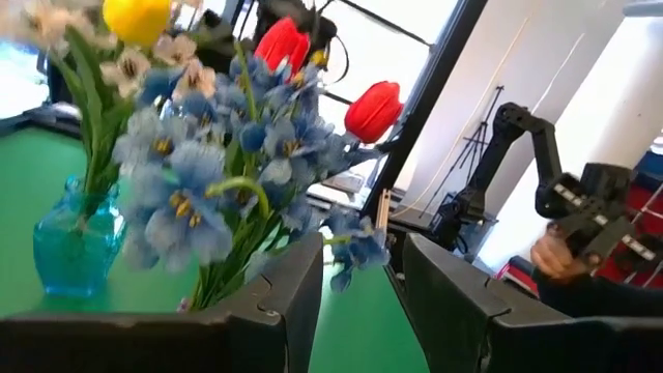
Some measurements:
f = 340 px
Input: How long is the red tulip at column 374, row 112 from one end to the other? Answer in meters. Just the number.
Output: 0.044
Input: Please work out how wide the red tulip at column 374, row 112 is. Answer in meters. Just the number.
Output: 0.026
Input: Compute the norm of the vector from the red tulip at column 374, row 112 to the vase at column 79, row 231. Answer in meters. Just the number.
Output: 0.301
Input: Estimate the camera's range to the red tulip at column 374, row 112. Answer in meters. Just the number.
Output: 0.214
